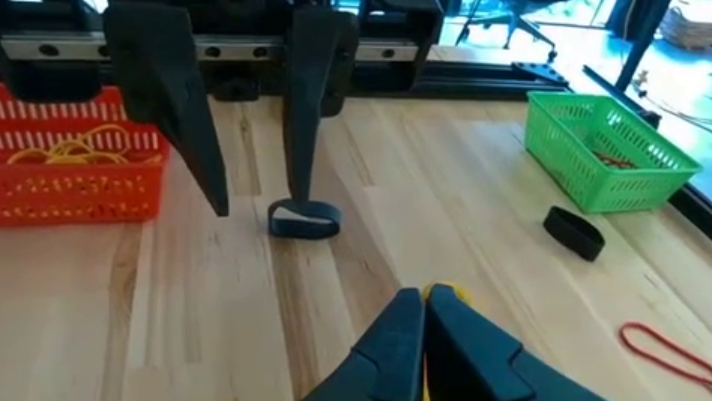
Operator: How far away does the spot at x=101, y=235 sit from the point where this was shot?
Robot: 34.8 cm or so.
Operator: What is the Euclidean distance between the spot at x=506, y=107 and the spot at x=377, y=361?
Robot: That's roughly 59.2 cm.
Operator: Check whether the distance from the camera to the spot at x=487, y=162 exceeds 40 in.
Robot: Nope.
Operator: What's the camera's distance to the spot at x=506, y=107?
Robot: Around 61.2 cm.
